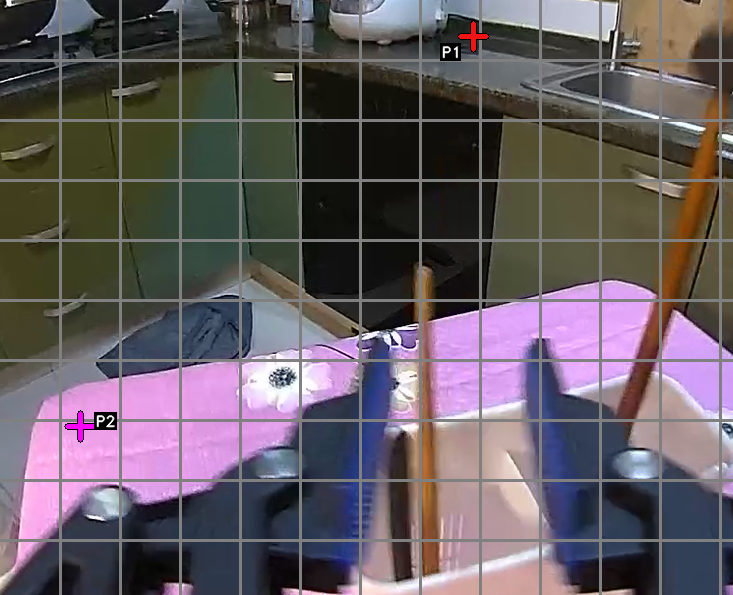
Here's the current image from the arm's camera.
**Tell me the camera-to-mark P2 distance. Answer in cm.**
About 40.1 cm.

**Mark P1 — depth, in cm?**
About 148.1 cm.

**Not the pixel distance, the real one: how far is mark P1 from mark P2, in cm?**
About 146.6 cm.

